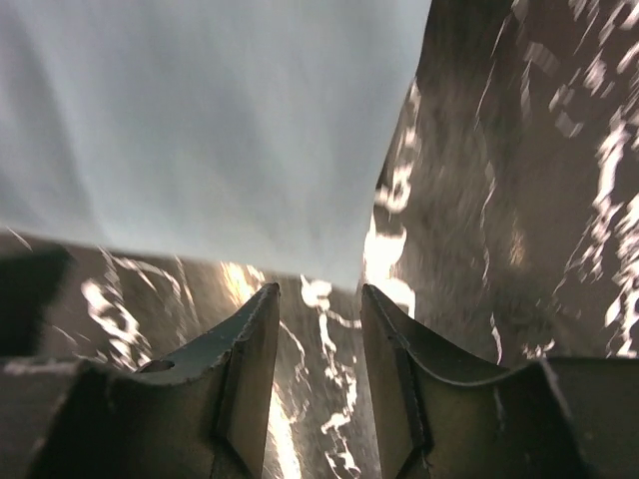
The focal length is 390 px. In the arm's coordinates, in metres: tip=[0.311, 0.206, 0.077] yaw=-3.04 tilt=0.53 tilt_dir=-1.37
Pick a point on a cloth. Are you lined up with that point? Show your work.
Cloth: pixel (218, 130)
Going straight down, the gripper lands at: (327, 236)
Gap right in the image ≈ -0.054 m
Gap up in the image ≈ 0.057 m
Image right, in the arm's axes = (cos(yaw), sin(yaw)) = (cos(-3.04), sin(-3.04)) = (-0.995, -0.101)
Image up, in the arm's axes = (-sin(yaw), cos(yaw)) = (0.101, -0.995)
Move = gap right × image right + gap up × image up = -0.054 × (-0.995, -0.101) + 0.057 × (0.101, -0.995) = (0.059, -0.051) m
Target = tip + move = (0.311, 0.206) + (0.059, -0.051) = (0.370, 0.155) m
Length of the move = √(0.059² + (-0.051)²) = 0.078 m
Lined up (within 0.02 m)? 0.078 ≥ 0.02, so no
